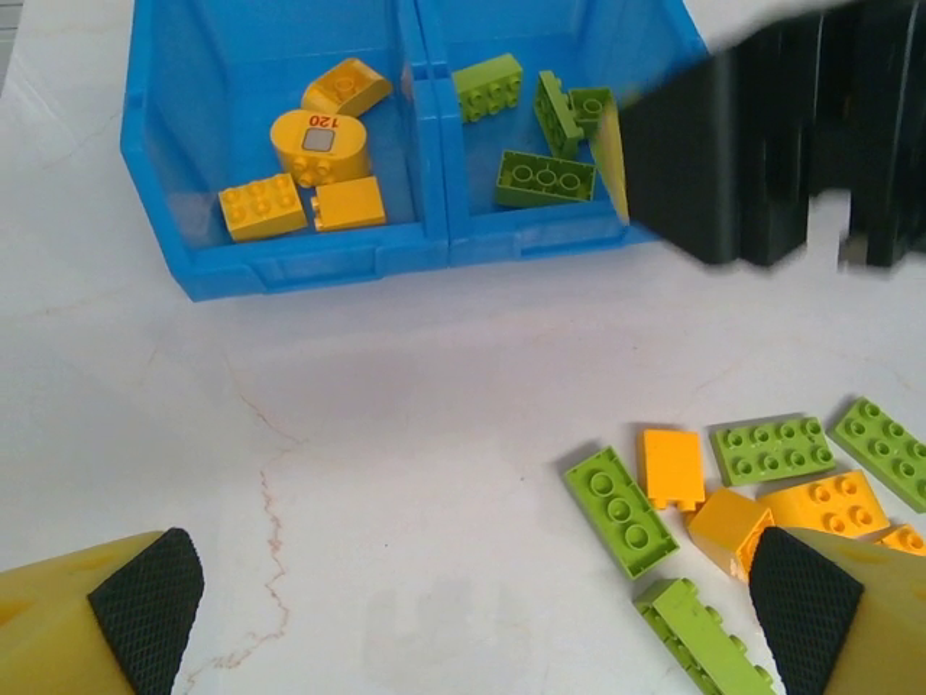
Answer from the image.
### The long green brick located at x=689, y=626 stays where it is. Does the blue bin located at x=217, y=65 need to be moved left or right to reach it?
Right

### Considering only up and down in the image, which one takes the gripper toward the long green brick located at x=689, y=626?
Down

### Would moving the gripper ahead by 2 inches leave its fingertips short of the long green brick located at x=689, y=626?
Yes

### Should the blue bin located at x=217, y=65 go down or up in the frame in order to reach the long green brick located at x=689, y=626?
Down

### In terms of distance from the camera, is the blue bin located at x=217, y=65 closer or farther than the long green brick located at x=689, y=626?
Farther

